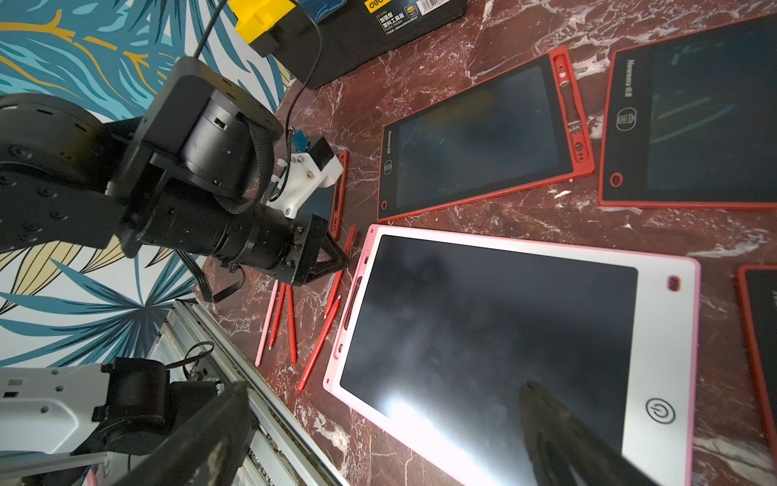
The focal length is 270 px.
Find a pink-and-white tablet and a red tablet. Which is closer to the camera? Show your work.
Pink-and-white tablet: at (473, 314), depth ~ 24.6 cm
Red tablet: at (500, 139), depth ~ 28.7 cm
Compare the depths: 24.6 < 28.7
Answer: pink-and-white tablet
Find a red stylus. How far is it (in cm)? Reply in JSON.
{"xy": [330, 319], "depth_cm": 33.9}
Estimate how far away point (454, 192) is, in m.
0.30
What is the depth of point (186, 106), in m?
0.16
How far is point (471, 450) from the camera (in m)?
0.21
